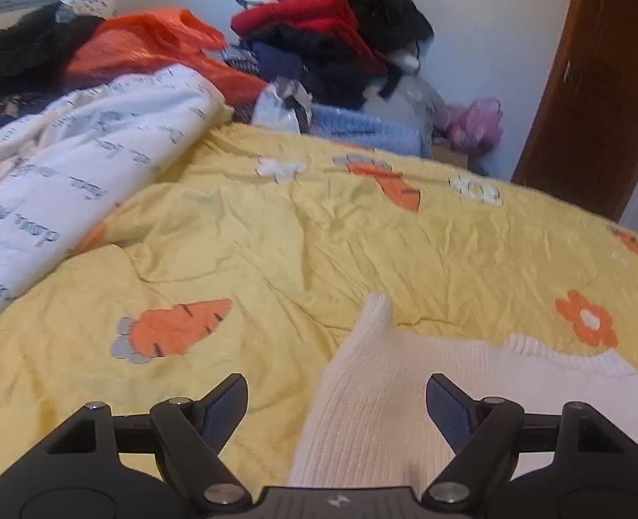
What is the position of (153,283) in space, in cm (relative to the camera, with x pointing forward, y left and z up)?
(29.0, 13.4, -1.8)

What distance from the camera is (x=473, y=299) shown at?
0.348 metres

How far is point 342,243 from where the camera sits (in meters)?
0.379

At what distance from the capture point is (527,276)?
406 millimetres

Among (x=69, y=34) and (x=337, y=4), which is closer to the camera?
(x=69, y=34)

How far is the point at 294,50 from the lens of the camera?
1386 mm

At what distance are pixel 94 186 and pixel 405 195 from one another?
36.9 cm

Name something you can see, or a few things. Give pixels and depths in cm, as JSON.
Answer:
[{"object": "white printed quilt", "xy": [51, 173], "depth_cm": 29.9}, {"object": "yellow bed cover", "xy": [251, 255], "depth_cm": 33.0}]

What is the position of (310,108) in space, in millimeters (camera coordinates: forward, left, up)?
(773, 21, 321)

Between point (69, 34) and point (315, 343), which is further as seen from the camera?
point (69, 34)

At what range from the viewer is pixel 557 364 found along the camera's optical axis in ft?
0.888

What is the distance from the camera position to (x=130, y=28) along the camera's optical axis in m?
0.655

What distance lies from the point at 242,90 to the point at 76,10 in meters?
1.445

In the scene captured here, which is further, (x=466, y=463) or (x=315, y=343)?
(x=315, y=343)

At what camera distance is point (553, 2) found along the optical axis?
1560 millimetres

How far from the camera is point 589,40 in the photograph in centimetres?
158.1

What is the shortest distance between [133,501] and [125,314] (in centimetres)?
23.1

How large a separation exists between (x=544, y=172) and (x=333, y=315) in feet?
7.740
